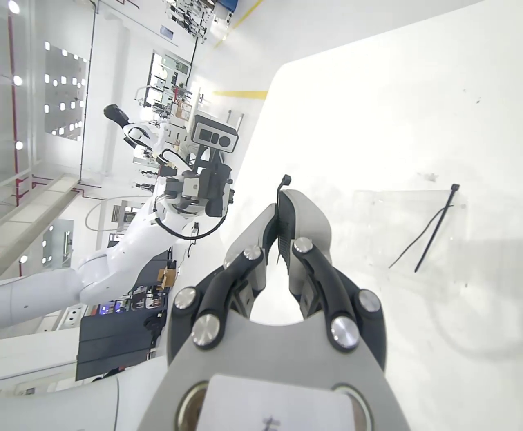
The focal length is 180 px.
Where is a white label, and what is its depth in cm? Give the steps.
Location: (235, 404)
Opposite edges: (204, 402), (351, 402)
Size in pixels = 351 - 204 = 147 px
True size ~ 3.8 cm
Distance from the camera = focal length * true size / size in pixels = 180 * 3.8 / 147 = 4.7 cm
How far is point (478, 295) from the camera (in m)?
0.15
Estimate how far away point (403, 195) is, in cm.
21.3
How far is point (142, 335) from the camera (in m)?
4.59
